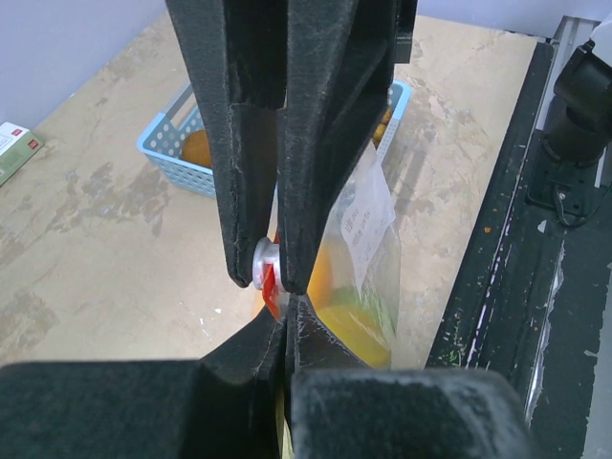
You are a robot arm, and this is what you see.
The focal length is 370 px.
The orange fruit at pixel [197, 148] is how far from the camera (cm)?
About 49.5 centimeters
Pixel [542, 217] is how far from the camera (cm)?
About 44.4 centimeters
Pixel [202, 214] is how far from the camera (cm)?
About 49.8 centimeters
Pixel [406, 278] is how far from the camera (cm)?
About 42.7 centimeters
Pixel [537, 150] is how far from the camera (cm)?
About 49.0 centimeters
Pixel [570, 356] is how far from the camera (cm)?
About 36.3 centimeters
